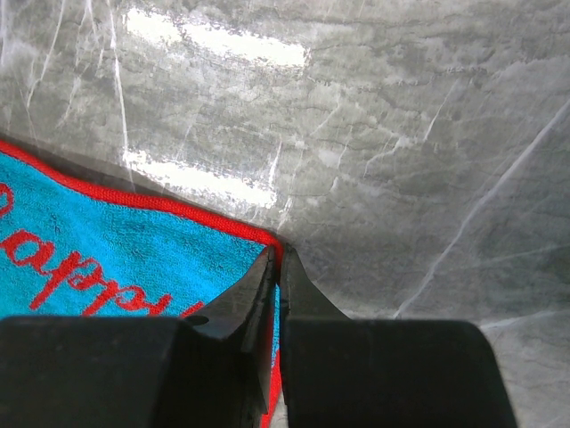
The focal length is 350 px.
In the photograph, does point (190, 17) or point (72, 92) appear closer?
point (190, 17)

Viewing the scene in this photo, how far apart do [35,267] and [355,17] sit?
0.633 ft

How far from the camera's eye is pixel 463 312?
144 millimetres

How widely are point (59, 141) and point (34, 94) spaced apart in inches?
0.82

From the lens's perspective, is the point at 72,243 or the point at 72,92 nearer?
the point at 72,92

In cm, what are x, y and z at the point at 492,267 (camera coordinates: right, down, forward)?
(7.7, 2.2, 13.4)

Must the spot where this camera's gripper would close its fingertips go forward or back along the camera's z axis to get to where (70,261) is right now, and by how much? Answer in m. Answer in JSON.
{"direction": "forward", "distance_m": 0.025}

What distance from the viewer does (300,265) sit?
11.9cm

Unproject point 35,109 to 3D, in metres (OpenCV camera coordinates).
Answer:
(-0.111, -0.044, 0.150)

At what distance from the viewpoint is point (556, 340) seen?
0.140m

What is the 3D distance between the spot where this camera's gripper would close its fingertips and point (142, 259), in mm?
67

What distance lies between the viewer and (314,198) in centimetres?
13.9

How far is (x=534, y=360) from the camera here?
14.6 centimetres

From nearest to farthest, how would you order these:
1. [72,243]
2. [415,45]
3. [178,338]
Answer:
[178,338] → [415,45] → [72,243]

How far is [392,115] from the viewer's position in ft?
0.398

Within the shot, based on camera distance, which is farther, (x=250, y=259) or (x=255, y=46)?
(x=250, y=259)

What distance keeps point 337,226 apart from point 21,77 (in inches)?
5.72

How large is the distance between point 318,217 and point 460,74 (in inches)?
2.76

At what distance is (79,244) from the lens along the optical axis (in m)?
0.169

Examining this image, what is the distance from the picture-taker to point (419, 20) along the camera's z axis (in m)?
0.109

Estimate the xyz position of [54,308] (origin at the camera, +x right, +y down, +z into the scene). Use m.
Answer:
(-0.130, 0.052, 0.190)

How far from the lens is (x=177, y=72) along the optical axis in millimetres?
131

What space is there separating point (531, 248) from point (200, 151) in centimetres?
13.1

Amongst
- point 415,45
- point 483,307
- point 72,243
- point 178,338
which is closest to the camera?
point 178,338

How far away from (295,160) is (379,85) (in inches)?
1.59

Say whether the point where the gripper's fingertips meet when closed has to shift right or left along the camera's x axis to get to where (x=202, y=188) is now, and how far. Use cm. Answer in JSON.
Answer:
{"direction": "left", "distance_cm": 3.2}

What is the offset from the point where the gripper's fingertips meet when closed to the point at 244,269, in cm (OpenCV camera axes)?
(-1.6, 0.7, 0.7)
